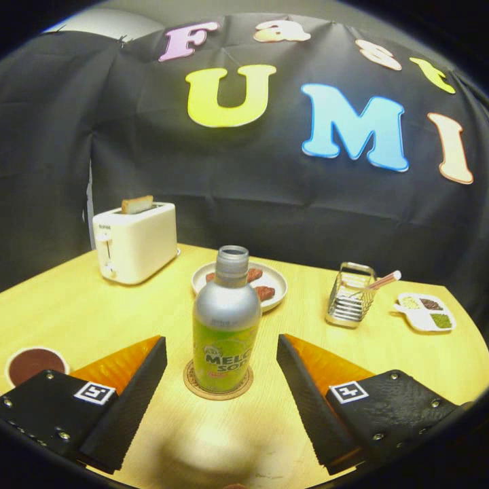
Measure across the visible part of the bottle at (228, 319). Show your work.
Actual span ≈ 5.3 cm
Opposite edges: (193, 319), (260, 320)
Apparent span = √((260 − 193)² + (320 − 319)²) = 67 px
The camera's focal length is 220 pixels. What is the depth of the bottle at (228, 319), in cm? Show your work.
Distance from the camera = focal length × actual span / apparent span = 220 × 5.3 / 67 = 17.4 cm
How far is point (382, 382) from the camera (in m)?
0.06
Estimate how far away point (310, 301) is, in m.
0.42
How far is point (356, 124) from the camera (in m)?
0.44
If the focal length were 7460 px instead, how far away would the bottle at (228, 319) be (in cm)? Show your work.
Distance from the camera = focal length × actual span / apparent span = 7460 × 5.3 / 67 = 590.1 cm
